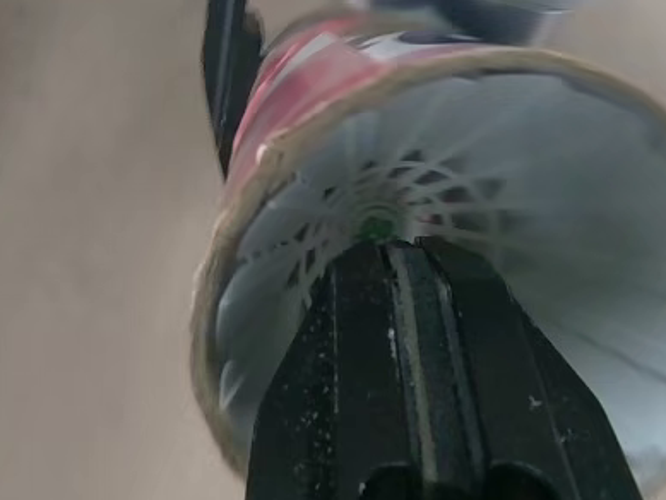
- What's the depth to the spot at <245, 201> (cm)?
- It's 7.4 cm away.
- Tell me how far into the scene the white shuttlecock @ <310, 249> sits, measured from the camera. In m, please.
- Looks like 0.106 m.
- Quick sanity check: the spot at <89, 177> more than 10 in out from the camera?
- No
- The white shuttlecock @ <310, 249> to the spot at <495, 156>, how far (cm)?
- About 3.2 cm, straight-line.
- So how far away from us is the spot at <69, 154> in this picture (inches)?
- It's 8.0 in away.
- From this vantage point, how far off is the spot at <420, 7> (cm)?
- Roughly 10.8 cm from the viewpoint.
